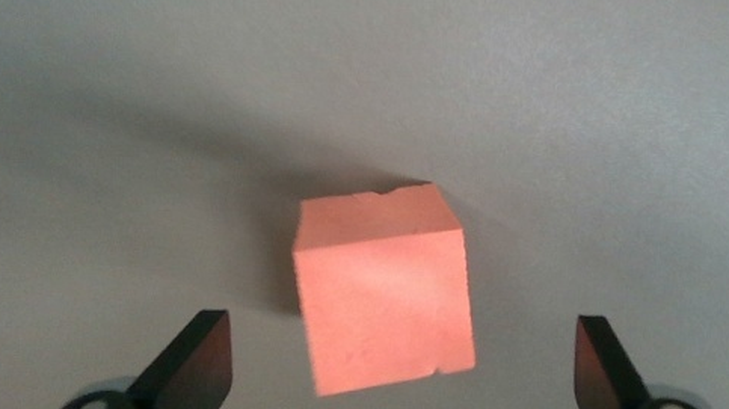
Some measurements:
Find the true width of the orange block near column 384, row 287.

2.4 in

